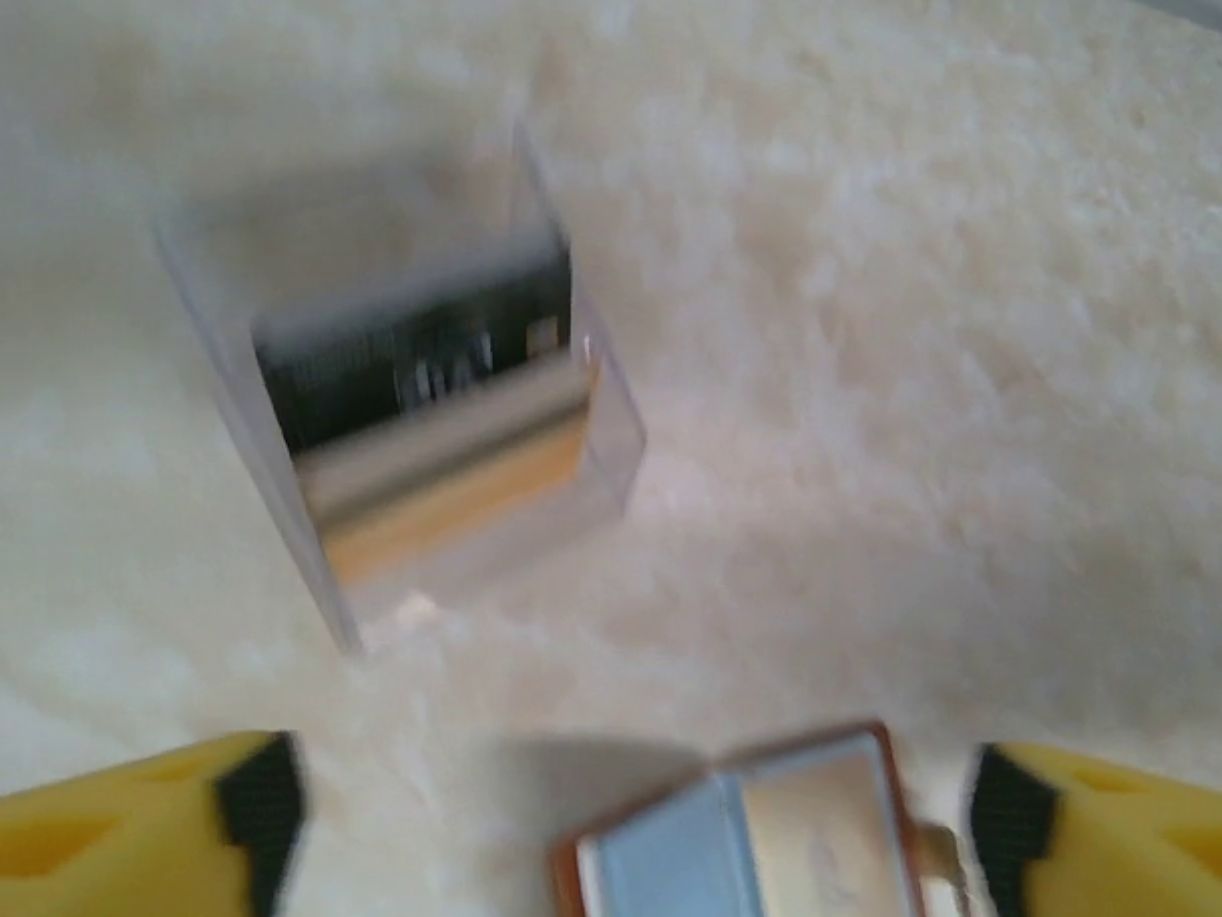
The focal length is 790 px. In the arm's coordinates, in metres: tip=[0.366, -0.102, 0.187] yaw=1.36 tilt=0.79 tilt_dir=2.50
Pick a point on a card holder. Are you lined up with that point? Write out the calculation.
Card holder: pixel (748, 859)
Going straight down, the gripper lands at: (420, 718)
Error right in the image ≈ 0.110 m
Error up in the image ≈ -0.047 m
Image right, in the arm's axes = (cos(yaw), sin(yaw)) = (cos(1.36), sin(1.36)) = (0.209, 0.978)
Image up, in the arm's axes = (-sin(yaw), cos(yaw)) = (-0.978, 0.209)
Move = error right × image right + error up × image up = 0.110 × (0.209, 0.978) + (-0.047) × (-0.978, 0.209) = (0.069, 0.098) m
Goal = tip + move = (0.366, -0.102) + (0.069, 0.098) = (0.435, -0.004) m
Distance to move = √(0.069² + 0.098²) = 0.120 m
Lined up (within 0.02 m)? 0.120 ≥ 0.02, so no
